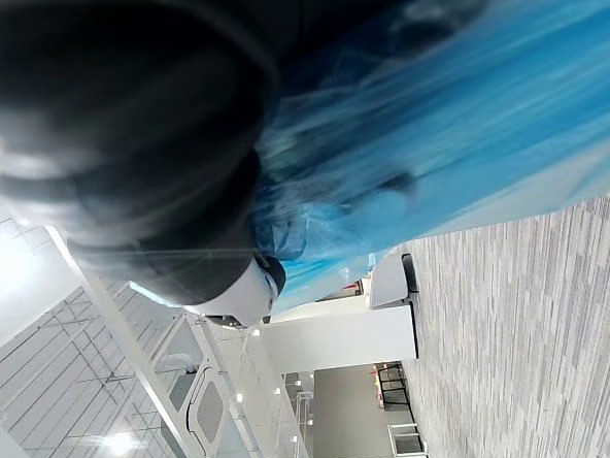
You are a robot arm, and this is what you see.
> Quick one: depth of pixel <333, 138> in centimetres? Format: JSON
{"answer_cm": 7.2}
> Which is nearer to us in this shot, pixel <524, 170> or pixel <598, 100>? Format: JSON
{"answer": "pixel <598, 100>"}
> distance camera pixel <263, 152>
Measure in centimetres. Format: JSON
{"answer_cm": 7.1}
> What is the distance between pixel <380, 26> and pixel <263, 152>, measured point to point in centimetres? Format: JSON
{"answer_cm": 3.3}
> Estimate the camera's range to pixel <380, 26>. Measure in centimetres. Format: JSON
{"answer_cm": 5.8}
